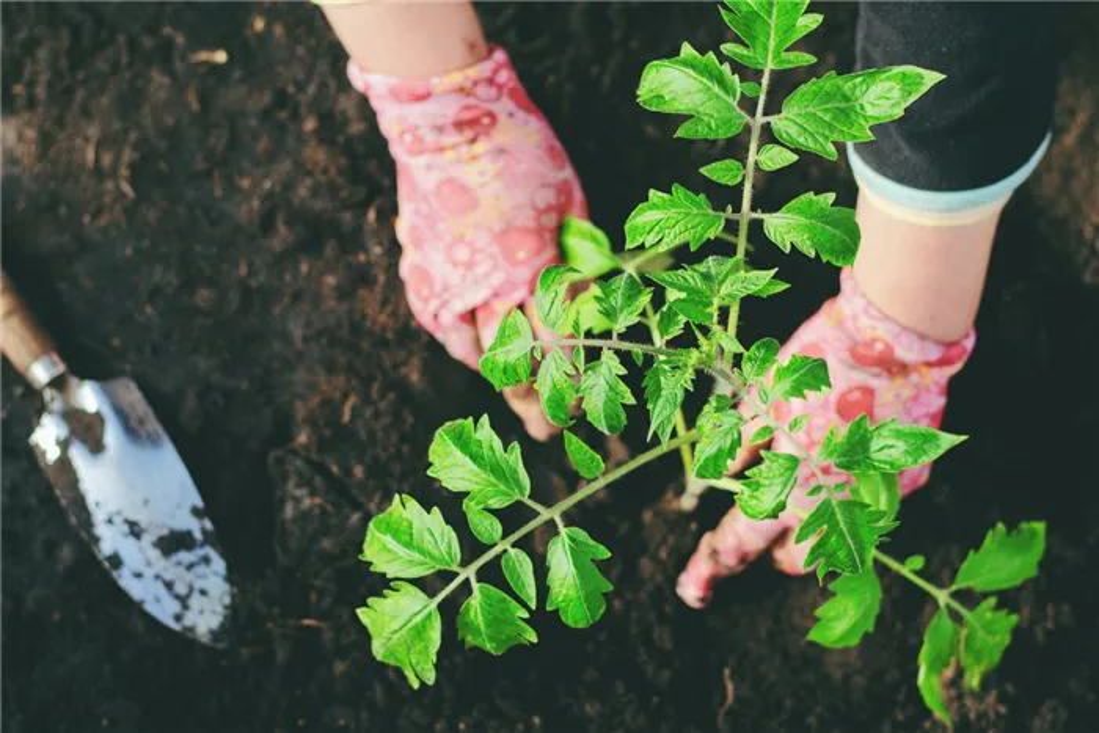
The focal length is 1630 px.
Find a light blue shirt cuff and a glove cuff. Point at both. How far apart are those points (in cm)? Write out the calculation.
Light blue shirt cuff: at (941, 196), depth ≈ 82.0 cm
Glove cuff: at (894, 336), depth ≈ 88.4 cm
Difference across the image ≈ 7.0 cm
Depth difference = 88.4 - 82.0 = 6.4 cm
Straight-line distance = √(difference across the image² + depth difference²) = √(7.0² + 6.4²) = 9.5 cm
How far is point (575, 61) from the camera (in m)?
1.057
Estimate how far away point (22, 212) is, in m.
1.084
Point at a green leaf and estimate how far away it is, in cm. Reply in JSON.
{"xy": [848, 107], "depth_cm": 64.6}
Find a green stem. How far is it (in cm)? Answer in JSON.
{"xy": [748, 196], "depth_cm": 67.8}
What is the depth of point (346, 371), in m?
1.037
